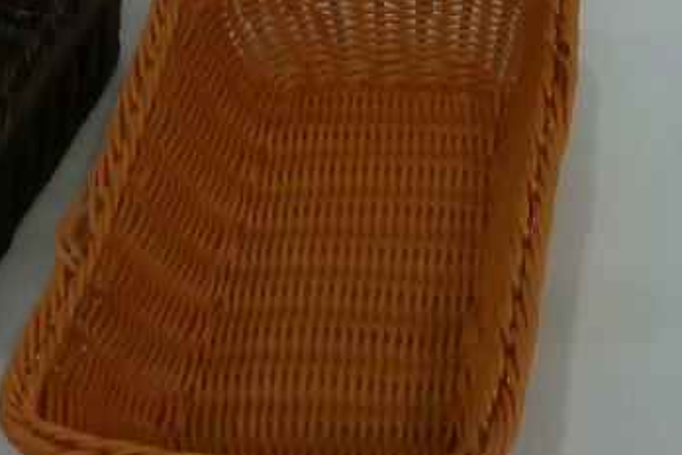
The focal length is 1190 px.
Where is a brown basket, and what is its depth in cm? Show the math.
Location: (287, 314)
Edges: (96, 166), (545, 239)
Span in the image = sqrt((545 - 96)^2 + (239 - 166)^2) = 455 px
Physical span: about 19.4 cm
Depth = focal length * physical span / span in the image = 1190 * 19.4 / 455 = 50.7 cm
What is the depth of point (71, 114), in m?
0.607
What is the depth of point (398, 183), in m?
0.583
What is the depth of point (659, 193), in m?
0.571
